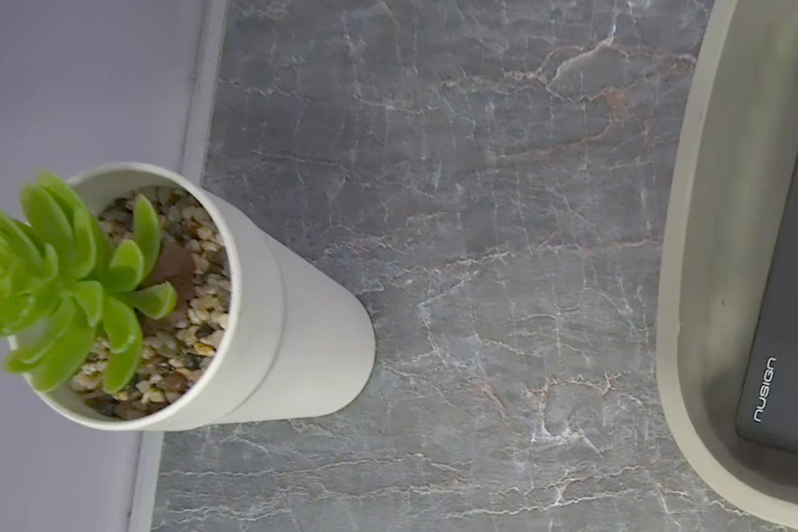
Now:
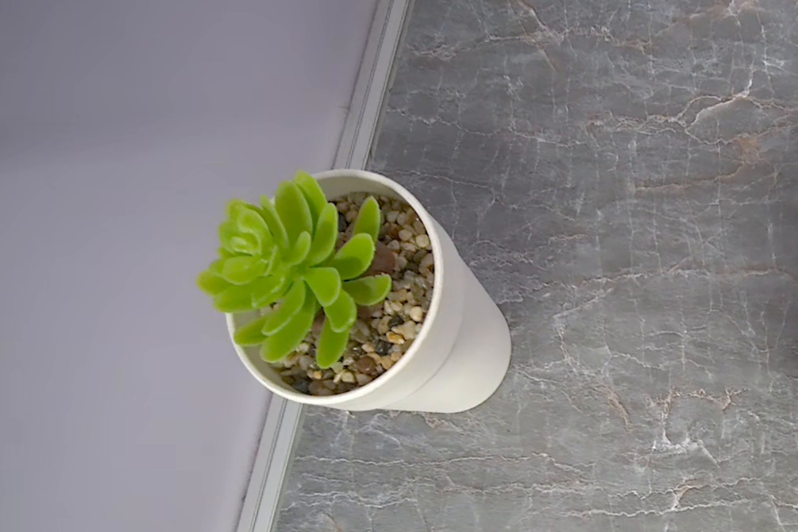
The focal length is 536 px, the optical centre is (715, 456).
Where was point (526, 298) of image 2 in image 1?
[388, 287]
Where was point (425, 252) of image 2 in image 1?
[224, 251]
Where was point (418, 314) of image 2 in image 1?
[224, 321]
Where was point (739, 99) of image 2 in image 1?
[603, 48]
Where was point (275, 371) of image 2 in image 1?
[76, 394]
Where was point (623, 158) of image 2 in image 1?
[481, 123]
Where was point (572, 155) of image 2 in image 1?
[426, 122]
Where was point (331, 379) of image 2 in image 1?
[139, 400]
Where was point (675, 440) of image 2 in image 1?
[554, 431]
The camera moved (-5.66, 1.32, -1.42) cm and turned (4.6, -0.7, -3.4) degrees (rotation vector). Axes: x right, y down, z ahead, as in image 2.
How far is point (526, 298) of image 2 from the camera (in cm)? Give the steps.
Match in image 1: (388, 287)
Lens distortion: small, but non-square pixels can throw off triangulation
Depth ≈ 30.5 cm
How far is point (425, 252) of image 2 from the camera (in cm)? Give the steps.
Match in image 1: (224, 251)
Lens distortion: small, but non-square pixels can throw off triangulation
Depth ≈ 22.5 cm
